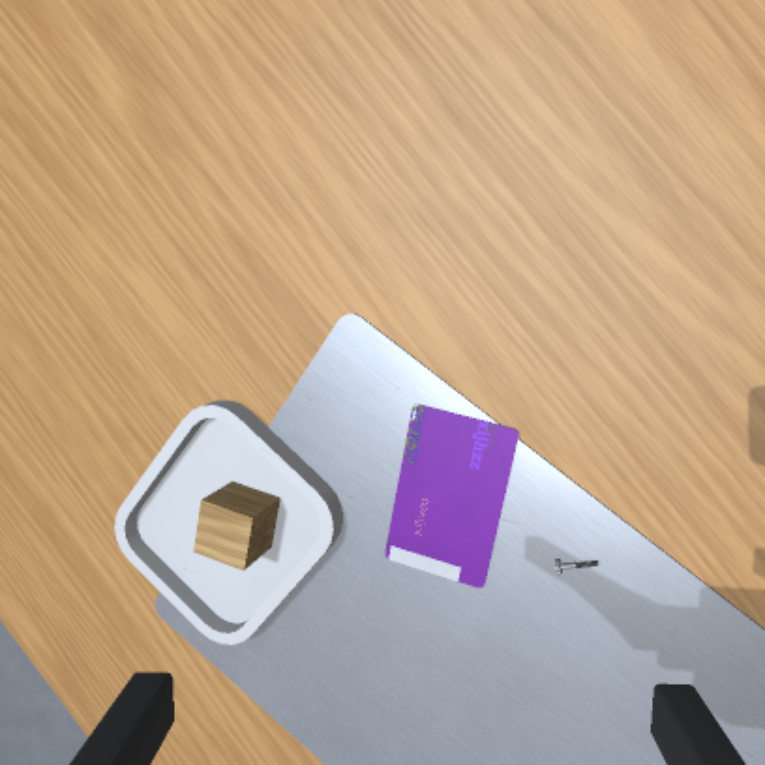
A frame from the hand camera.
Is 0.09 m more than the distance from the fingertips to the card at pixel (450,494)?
no
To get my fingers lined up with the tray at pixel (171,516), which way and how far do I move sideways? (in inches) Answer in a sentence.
Relative to the jaws, the side-to-side position of the tray at pixel (171,516) is 5.5 in to the left.
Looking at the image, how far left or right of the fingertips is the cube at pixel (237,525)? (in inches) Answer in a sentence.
Seen from the wrist camera, the cube at pixel (237,525) is offset from the fingertips by 3.5 in to the left.
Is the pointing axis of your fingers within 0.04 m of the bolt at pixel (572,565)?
no
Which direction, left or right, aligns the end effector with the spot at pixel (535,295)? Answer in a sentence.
To line up with the spot at pixel (535,295), the gripper must shift right.
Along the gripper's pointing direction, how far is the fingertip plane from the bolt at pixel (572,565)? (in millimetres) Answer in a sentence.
Measured along the approach axis, the fingertips are short of the bolt at pixel (572,565) by 193 mm.
